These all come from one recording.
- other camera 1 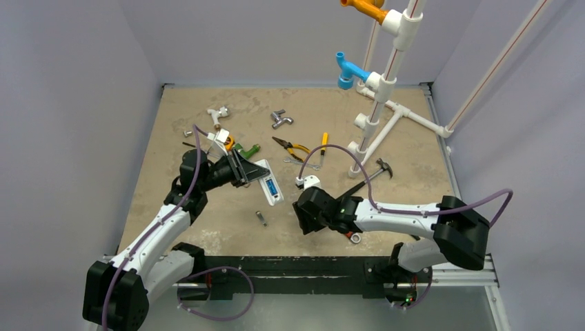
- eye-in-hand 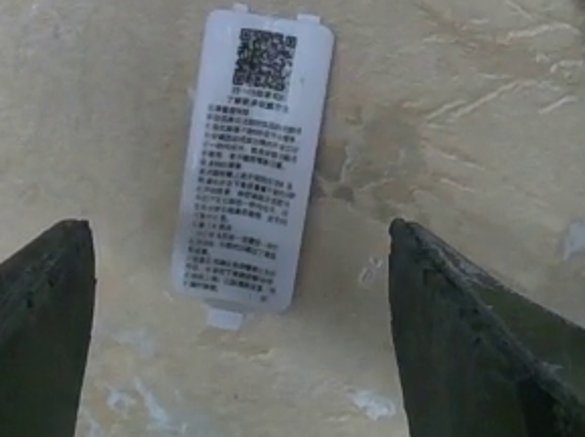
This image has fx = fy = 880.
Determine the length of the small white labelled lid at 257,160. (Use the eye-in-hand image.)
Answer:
around 60 millimeters
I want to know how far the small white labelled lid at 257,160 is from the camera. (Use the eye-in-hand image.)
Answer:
around 169 millimeters
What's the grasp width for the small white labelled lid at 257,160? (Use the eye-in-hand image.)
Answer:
around 24 millimeters
